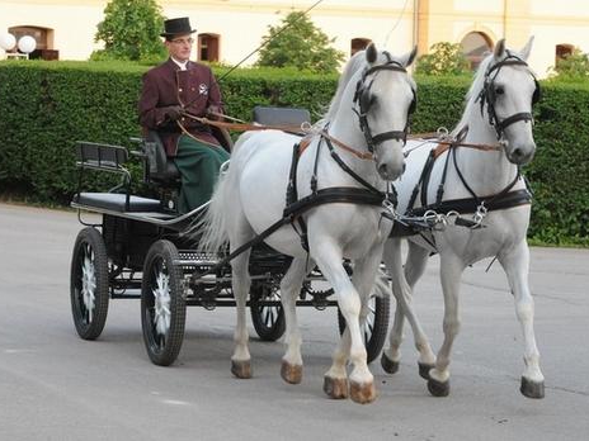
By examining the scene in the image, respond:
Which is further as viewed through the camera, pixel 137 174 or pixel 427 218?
pixel 137 174

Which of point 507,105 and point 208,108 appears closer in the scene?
point 507,105

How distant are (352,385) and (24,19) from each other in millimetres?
29339

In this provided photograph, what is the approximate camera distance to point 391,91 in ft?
27.7

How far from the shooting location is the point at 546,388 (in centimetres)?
966

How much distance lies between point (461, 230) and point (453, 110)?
11.4 meters

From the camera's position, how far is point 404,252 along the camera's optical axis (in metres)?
16.3

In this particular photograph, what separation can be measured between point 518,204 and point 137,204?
309cm

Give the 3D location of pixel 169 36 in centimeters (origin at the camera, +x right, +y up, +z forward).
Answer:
(-90, 133, 1105)

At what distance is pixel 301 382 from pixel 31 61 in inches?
562

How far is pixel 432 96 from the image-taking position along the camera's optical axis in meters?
20.2

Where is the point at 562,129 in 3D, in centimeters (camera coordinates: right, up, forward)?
(349, 118, 1983)

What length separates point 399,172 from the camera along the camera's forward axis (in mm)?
8277

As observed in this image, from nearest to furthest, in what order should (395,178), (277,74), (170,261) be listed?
1. (395,178)
2. (170,261)
3. (277,74)

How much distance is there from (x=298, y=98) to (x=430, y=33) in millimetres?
22480

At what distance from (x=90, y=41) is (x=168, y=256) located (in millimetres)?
28102

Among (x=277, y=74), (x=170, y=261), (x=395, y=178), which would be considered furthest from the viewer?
(x=277, y=74)

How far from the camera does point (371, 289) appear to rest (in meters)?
9.11

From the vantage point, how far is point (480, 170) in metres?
9.08

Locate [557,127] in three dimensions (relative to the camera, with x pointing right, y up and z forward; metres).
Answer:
(3.42, 1.21, 19.82)

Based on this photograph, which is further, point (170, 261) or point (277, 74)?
point (277, 74)

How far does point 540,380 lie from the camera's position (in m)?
8.85

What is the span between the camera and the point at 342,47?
41242 mm
